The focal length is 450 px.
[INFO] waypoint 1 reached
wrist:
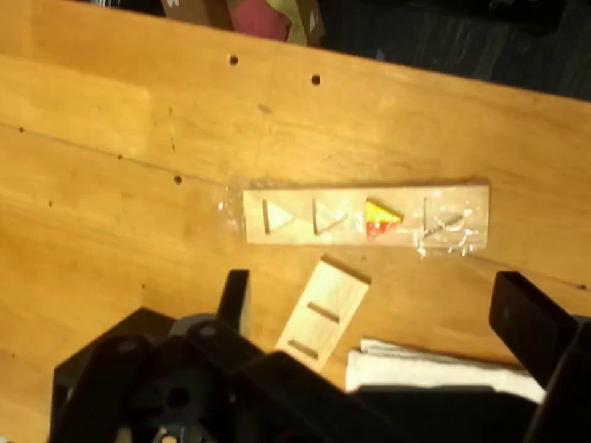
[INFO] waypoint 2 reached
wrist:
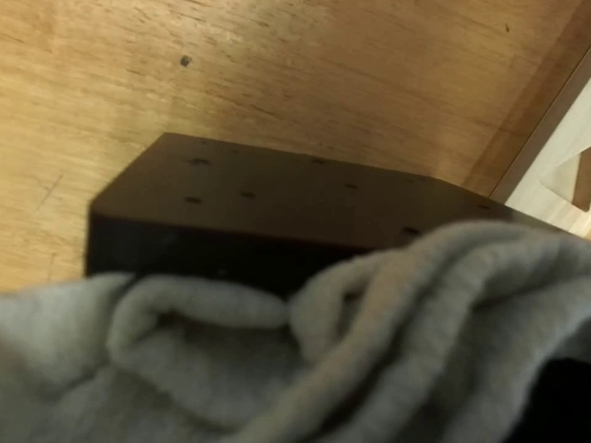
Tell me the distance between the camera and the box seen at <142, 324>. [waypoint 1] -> 49.8 cm
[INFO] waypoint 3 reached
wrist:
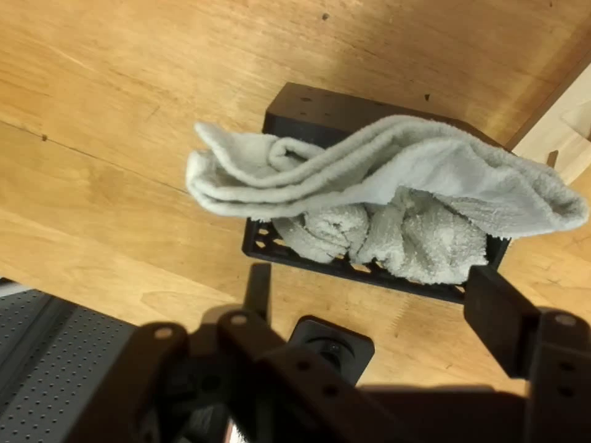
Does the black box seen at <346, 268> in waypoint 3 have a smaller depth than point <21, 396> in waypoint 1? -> yes
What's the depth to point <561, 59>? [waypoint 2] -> 22.3 cm
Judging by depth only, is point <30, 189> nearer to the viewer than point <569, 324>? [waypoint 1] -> no
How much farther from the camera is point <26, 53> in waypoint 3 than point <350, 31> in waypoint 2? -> 13.8 cm
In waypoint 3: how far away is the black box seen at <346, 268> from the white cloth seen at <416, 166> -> 8.4 cm
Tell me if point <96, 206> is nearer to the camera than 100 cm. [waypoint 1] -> yes
